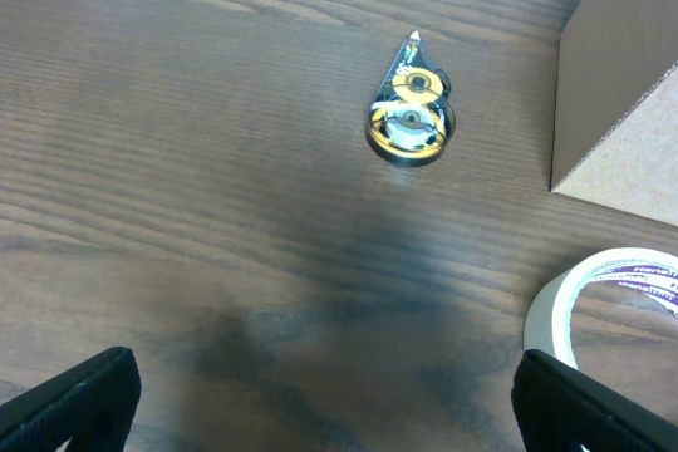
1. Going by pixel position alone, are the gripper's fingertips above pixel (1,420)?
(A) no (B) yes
B
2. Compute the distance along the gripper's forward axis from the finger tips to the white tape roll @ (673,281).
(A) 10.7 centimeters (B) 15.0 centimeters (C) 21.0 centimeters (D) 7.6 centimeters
D
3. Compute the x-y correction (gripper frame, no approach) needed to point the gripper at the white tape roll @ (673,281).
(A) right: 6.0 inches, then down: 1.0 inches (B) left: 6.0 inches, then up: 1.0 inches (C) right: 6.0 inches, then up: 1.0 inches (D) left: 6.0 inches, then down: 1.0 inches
A
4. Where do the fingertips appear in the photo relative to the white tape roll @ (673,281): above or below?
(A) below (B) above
A
